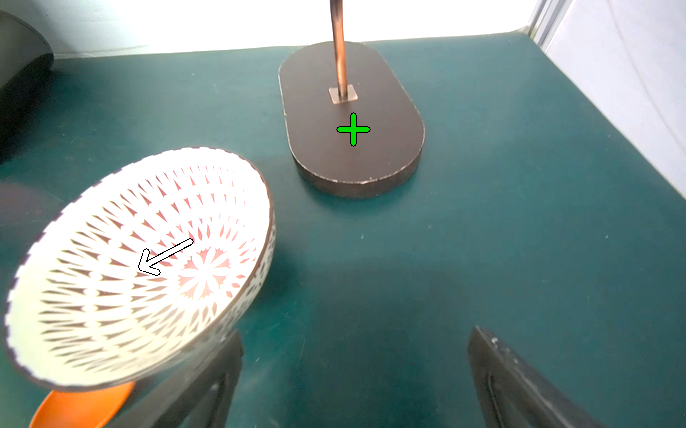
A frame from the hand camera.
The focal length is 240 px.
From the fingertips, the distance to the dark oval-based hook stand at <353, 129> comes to 19 centimeters.
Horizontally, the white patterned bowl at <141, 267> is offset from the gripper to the left.
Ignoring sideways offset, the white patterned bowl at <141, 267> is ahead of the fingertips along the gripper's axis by 5 centimeters.
